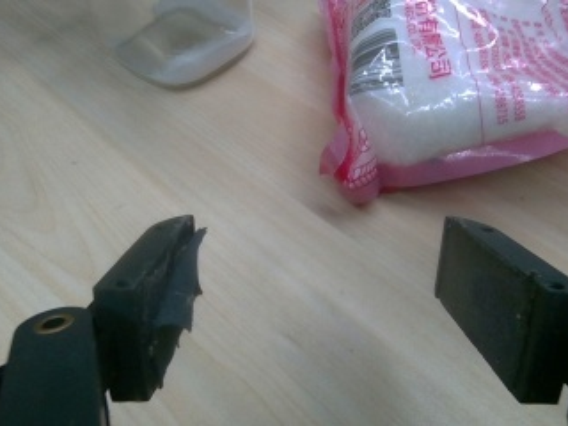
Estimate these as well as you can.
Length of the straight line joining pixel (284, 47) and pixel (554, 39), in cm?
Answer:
13.2 cm
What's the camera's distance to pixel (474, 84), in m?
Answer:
0.137 m
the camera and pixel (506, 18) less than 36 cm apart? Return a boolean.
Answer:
true
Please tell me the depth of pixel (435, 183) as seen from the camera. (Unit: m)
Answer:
0.172 m
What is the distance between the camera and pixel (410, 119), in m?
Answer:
0.141 m
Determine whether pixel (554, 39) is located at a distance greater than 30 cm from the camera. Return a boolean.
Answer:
false
